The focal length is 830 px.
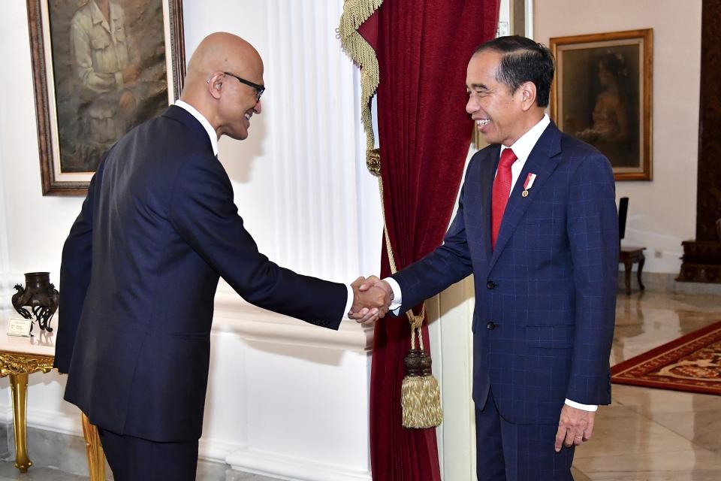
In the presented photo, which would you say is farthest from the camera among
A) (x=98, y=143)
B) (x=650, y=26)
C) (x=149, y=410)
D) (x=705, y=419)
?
(x=650, y=26)

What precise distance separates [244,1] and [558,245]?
89.5 inches

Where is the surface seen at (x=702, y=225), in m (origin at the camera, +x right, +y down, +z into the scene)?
(4.44, -0.20, 10.75)

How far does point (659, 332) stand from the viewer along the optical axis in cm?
851

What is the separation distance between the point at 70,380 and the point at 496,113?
1.70 meters

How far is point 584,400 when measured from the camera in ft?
8.21

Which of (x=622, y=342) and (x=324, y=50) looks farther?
(x=622, y=342)

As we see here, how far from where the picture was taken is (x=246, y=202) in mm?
4195

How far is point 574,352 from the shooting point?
8.32ft

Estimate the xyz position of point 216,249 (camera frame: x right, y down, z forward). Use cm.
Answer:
(-45, 3, 260)

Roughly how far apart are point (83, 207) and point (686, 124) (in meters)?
9.75

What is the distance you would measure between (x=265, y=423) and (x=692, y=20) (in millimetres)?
9104

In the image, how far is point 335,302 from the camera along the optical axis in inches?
118

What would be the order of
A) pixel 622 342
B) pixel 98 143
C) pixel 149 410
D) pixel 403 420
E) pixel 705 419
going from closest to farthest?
1. pixel 149 410
2. pixel 403 420
3. pixel 98 143
4. pixel 705 419
5. pixel 622 342

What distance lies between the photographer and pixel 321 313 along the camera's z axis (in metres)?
2.98

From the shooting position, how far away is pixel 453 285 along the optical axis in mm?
3863

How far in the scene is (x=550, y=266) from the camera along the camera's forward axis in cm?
262

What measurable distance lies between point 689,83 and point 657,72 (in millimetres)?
466

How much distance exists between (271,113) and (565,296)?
1.93 m

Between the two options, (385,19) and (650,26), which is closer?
(385,19)

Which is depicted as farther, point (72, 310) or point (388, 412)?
point (388, 412)

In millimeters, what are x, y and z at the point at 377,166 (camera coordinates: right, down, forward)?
(76, -331, 3705)

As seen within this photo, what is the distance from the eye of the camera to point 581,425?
2510mm
